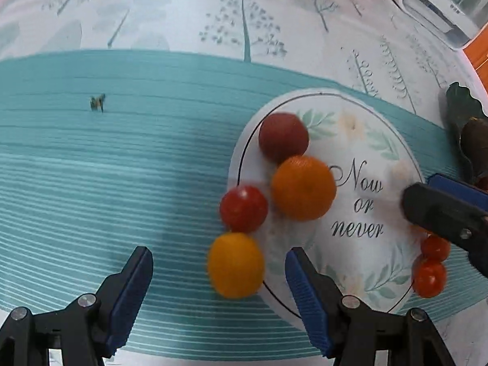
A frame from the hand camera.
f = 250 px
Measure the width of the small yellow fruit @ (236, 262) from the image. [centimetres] about 3.0 cm
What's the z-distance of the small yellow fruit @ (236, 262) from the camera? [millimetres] about 121 mm
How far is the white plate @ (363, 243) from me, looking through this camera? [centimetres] about 16.1 cm
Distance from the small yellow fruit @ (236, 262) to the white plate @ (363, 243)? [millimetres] about 107 mm
